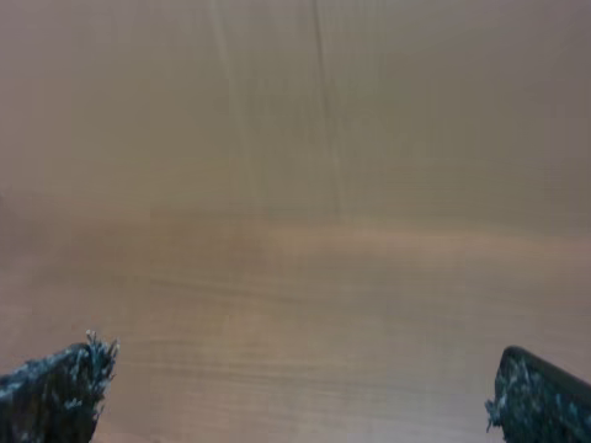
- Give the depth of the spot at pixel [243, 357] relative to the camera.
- 45.7 centimetres
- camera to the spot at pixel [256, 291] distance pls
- 54.2 centimetres
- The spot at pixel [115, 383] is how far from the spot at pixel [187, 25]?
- 45.5 centimetres
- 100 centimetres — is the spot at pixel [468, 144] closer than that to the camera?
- yep
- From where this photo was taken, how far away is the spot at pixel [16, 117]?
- 75.8 centimetres
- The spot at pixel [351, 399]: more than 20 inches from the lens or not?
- nope
